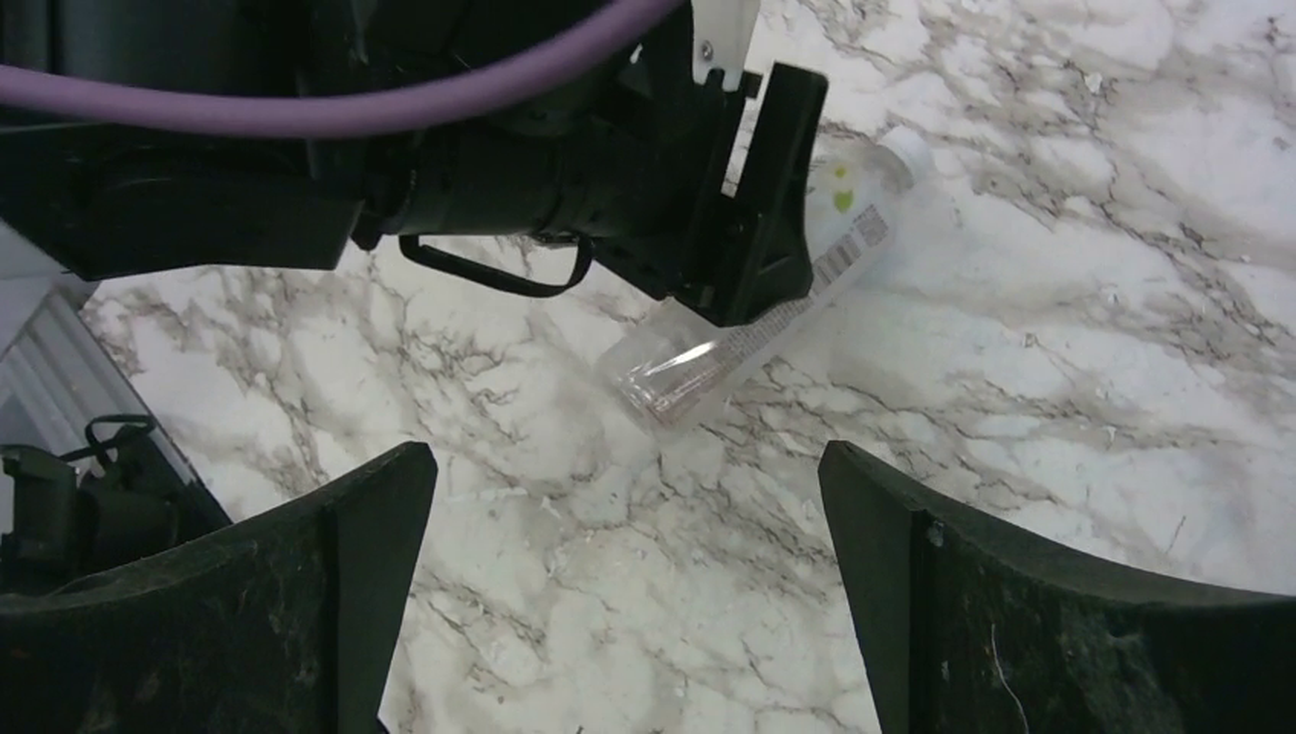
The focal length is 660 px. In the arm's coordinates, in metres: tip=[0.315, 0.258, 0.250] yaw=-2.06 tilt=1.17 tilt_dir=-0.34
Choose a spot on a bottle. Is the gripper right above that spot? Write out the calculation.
Bottle: pixel (682, 360)
Going straight down, the gripper lands at: (776, 509)
Error right in the picture ≈ -0.039 m
Error up in the picture ≈ 0.077 m
Picture right, in the arm's axes = (cos(yaw), sin(yaw)) = (cos(-2.06), sin(-2.06)) = (-0.470, -0.883)
Picture up, in the arm's axes = (-sin(yaw), cos(yaw)) = (0.883, -0.470)
Move = error right · picture right + error up · picture up = -0.039 · (-0.470, -0.883) + 0.077 · (0.883, -0.470) = (0.086, -0.002) m
New position = tip + move = (0.315, 0.258) + (0.086, -0.002) = (0.401, 0.256) m
Length of the move = √(0.086² + (-0.002)²) = 0.086 m
Lined up (within 0.02 m)? 0.086 ≥ 0.02, so no
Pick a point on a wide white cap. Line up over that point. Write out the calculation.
Wide white cap: pixel (902, 141)
Going straight down, the gripper lands at: (776, 509)
Error right in the picture ≈ 0.087 m
Error up in the picture ≈ 0.207 m
Picture right, in the arm's axes = (cos(yaw), sin(yaw)) = (cos(-2.06), sin(-2.06)) = (-0.470, -0.883)
Picture up, in the arm's axes = (-sin(yaw), cos(yaw)) = (0.883, -0.470)
Move = error right · picture right + error up · picture up = 0.087 · (-0.470, -0.883) + 0.207 · (0.883, -0.470) = (0.142, -0.174) m
New position = tip + move = (0.315, 0.258) + (0.142, -0.174) = (0.457, 0.084) m
Length of the move = √(0.142² + (-0.174)²) = 0.225 m
Lined up before the move (within 0.02 m)? 0.225 ≥ 0.02, so no
